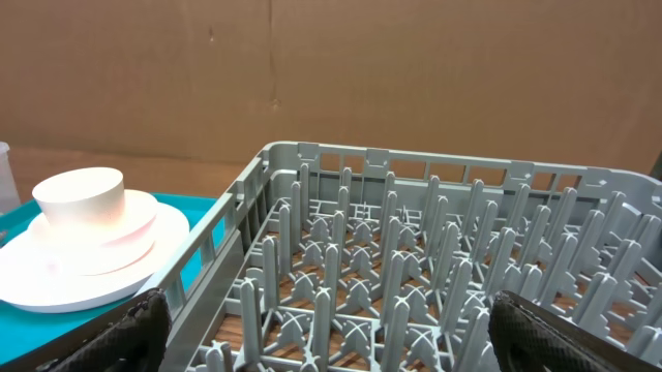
### Would the dish rack at (x=362, y=262) need to travel left to come in line with the gripper, which stays still?
A: Yes B: No
A

### To line up sideways with the teal tray at (x=31, y=329), should the gripper move to the left or to the right?
A: left B: right
A

### which vertical way in the frame should the gripper move to stay clear of the teal tray at (x=31, y=329)?
A: down B: up
B

